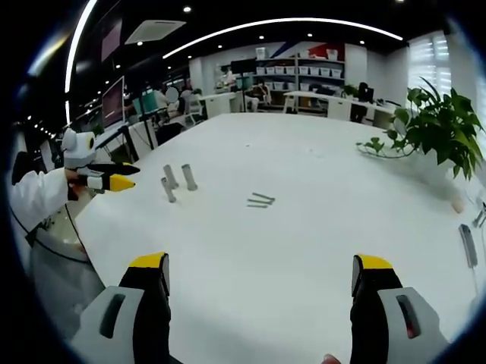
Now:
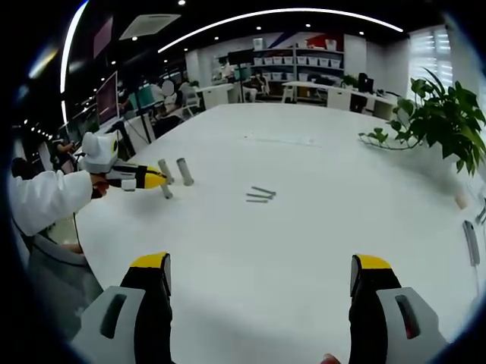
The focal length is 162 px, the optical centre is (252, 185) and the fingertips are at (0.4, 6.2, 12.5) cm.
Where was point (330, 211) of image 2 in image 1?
[327, 216]
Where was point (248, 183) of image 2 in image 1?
[249, 190]
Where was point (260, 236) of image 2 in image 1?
[260, 239]
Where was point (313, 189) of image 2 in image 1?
[311, 196]
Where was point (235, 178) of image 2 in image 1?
[236, 185]
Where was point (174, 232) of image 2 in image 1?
[176, 234]
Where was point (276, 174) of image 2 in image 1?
[276, 181]
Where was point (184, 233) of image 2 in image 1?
[186, 235]
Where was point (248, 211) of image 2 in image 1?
[249, 215]
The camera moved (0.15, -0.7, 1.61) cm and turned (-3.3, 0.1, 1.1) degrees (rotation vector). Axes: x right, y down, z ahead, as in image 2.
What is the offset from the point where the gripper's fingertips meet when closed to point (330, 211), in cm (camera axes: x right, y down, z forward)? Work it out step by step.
Same point in image 1: (327, 216)
Lens distortion: small
Corrected for the turn = (327, 216) rotated by (3.3, -0.1, -1.1) degrees = (326, 205)
Parallax in y = 205 - 211 = -6 px, too small to triangulate
Depth by eye ≈ 26.2 cm
Right of the camera ≈ 13.9 cm
Down from the camera ≈ 4.6 cm
From the fingertips = (right, down, depth) - fingertips = (13.9, 4.6, 26.2) - (0.4, 6.2, 12.5) = (13.5, -1.6, 13.7) cm
Would closing now pinch that exact spot? no
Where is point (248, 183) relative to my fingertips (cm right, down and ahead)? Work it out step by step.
Same point in image 1: (249, 190)
Lens distortion: small
Corrected for the turn = (249, 190) rotated by (3.3, -0.1, -1.1) degrees = (249, 181)
Parallax in y = 181 - 183 = -2 px, too small to triangulate
Depth by eye ≈ 34.4 cm
Right of the camera = (x - centre x) · depth / focal length = (248 - 252) · 34.4 / 162 = -0.8 cm
Down from the camera = (y - centre y) · depth / focal length = (183 - 185) · 34.4 / 162 = -0.4 cm
From the fingertips = (right, down, depth) - fingertips = (-0.8, -0.4, 34.4) - (0.4, 6.2, 12.5) = (-1.2, -6.6, 21.9) cm
Would closing now pinch that exact spot? no
